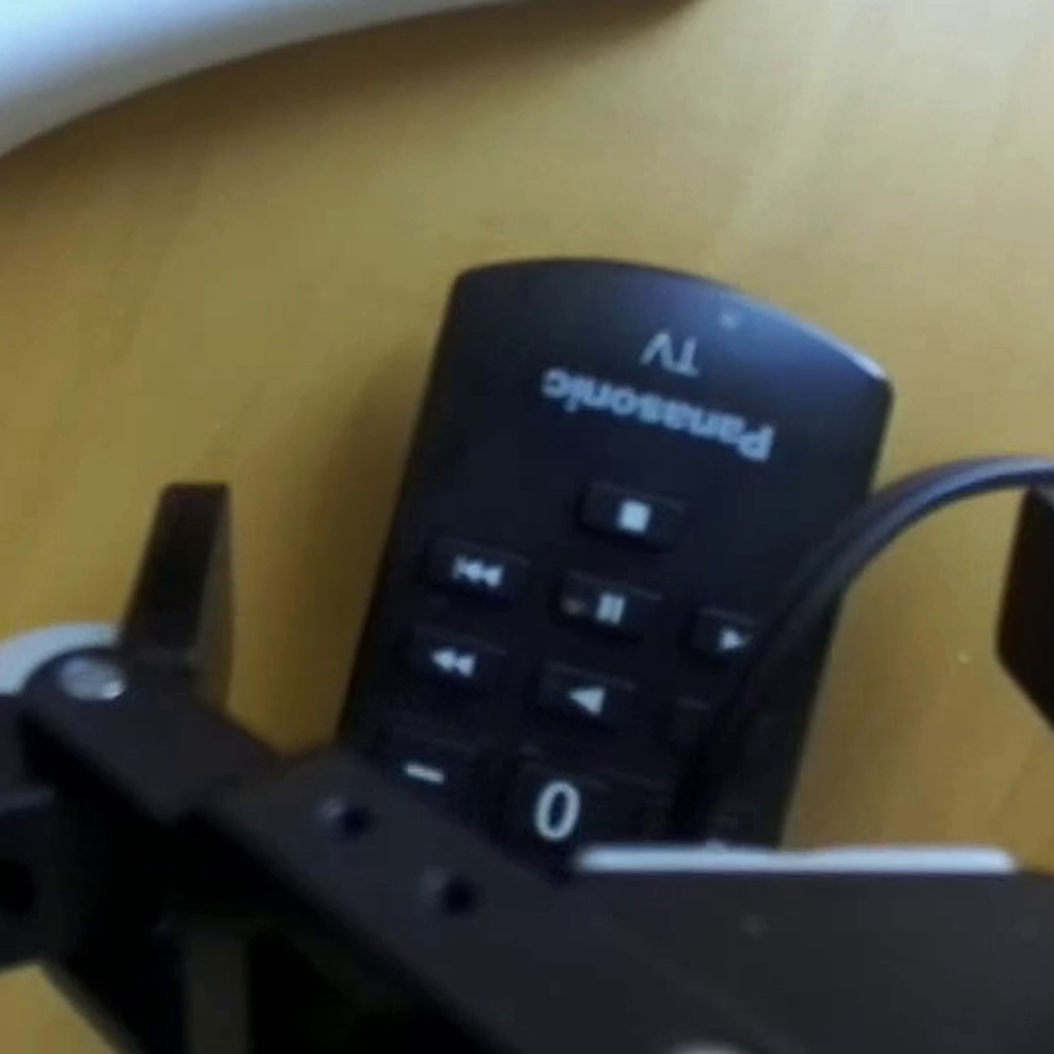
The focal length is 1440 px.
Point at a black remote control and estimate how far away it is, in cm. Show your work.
Location: (648, 422)
Endpoints: (397, 510), (766, 607)
Apparent size = √((766 − 397)² + (607 − 510)²) = 382 px
Actual size ≈ 4.1 cm
Distance from the camera = focal length × actual size ÷ apparent size = 1440 × 4.1 ÷ 382 = 15.5 cm
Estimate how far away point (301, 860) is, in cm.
8.7
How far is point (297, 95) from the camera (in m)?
0.18
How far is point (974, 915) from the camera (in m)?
0.09
